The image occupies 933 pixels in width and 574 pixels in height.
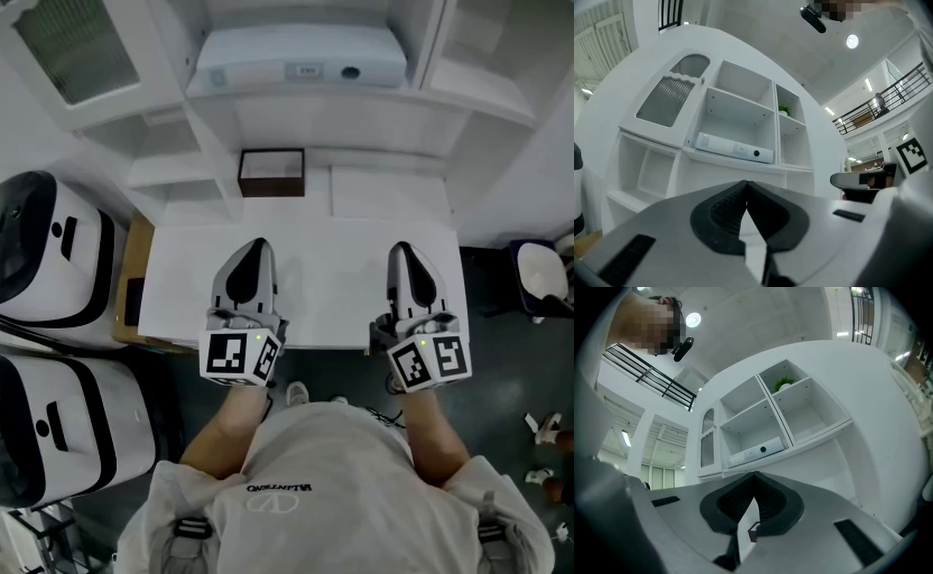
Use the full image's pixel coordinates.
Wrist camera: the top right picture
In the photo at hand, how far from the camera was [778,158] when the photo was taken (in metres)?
0.460

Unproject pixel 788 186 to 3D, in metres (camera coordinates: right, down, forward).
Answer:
(0.265, 0.326, 0.701)

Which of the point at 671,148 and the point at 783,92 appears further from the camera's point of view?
the point at 783,92

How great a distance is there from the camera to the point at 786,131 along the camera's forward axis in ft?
2.459

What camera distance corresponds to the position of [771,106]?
58.2 cm

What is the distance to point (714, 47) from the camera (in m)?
0.843

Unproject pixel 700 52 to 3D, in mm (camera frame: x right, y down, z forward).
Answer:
(-335, -592, 419)

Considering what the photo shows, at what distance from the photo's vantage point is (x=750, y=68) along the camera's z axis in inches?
38.82

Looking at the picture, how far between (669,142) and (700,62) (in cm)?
49.1

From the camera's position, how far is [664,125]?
26.2cm

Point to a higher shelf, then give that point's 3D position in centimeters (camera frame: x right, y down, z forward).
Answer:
(741, 121), at (-8.5, -15.1, 66.4)

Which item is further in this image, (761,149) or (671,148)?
(761,149)

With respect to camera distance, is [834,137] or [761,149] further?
[834,137]

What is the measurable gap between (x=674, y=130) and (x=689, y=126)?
0.179 feet

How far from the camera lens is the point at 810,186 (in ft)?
1.789

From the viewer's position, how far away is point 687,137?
0.311 meters

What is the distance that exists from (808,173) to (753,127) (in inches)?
19.22

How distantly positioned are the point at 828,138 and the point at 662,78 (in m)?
1.817
